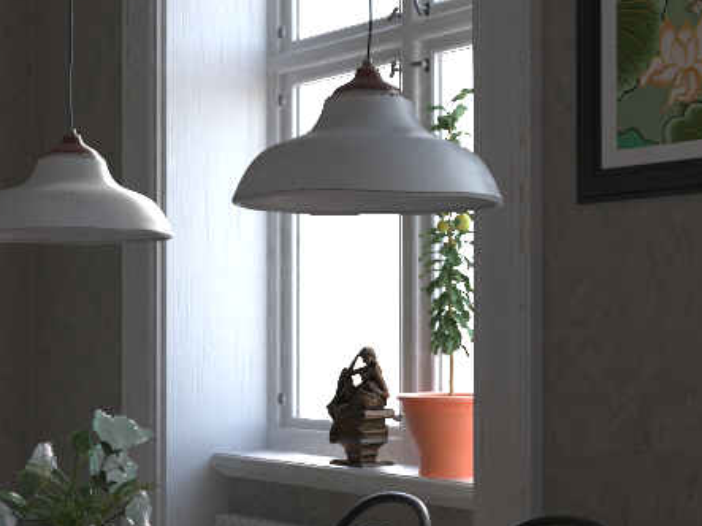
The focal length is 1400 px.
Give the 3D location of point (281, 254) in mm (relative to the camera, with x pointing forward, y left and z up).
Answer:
(4433, 218, 26)

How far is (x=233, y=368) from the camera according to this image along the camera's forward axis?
14.3ft

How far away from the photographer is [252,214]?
4413 mm

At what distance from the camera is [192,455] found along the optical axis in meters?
4.24

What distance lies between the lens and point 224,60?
4.37 meters

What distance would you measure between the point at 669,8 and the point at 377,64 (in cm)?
146

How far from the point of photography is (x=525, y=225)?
2.98 meters

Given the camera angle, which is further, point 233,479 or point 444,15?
point 233,479

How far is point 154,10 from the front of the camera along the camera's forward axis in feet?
14.0

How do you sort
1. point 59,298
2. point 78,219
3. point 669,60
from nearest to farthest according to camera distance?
point 78,219
point 669,60
point 59,298

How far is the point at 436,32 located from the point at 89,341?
1.58 m

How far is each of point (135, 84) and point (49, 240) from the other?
5.16 feet

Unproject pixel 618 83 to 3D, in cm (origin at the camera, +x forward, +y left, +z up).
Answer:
(283, -54, 36)

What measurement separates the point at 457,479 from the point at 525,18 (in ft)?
3.83

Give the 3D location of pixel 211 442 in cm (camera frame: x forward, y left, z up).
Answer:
(428, 42, -55)

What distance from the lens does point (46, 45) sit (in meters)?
4.88

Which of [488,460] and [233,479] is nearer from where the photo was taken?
[488,460]

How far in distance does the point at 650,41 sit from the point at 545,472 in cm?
92

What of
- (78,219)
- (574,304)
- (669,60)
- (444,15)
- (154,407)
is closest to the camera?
(78,219)

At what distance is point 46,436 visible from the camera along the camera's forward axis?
15.8 feet

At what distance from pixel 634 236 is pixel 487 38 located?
60cm

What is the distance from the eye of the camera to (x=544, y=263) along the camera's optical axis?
298 cm

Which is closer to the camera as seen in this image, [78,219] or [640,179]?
[78,219]
